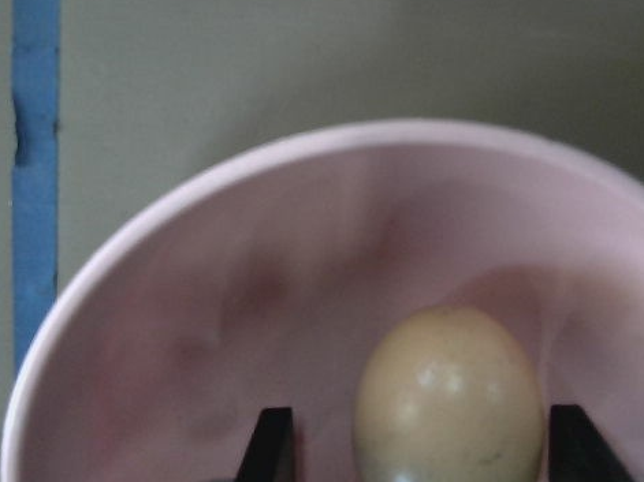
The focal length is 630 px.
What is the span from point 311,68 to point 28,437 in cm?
9.0

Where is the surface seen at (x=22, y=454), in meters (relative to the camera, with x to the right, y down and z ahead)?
(-0.050, 0.035, 0.111)

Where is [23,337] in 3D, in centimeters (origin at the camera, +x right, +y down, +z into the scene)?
(-7.3, 2.4, 16.3)

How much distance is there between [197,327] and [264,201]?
0.106 ft

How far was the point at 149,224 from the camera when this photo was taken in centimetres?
12.5

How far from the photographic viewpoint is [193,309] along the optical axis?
14.1 centimetres

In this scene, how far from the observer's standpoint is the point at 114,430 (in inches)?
5.27

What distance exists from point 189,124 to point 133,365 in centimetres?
5.3

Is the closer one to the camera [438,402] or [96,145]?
[438,402]

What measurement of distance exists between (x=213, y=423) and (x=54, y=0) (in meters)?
0.103

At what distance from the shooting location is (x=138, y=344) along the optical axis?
5.26 inches

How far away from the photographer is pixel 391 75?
0.141 m

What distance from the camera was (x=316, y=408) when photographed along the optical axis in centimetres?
16.1

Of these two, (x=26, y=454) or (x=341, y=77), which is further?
(x=341, y=77)

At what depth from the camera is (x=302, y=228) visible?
0.143m

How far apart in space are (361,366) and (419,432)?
4.3 cm

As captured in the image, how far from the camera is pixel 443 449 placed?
0.385 feet

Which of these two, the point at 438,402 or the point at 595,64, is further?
the point at 595,64

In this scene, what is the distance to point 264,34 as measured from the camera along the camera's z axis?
139mm

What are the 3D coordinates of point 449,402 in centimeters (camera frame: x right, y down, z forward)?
(2.4, 3.0, 11.9)

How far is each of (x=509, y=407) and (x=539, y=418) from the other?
0.035 feet
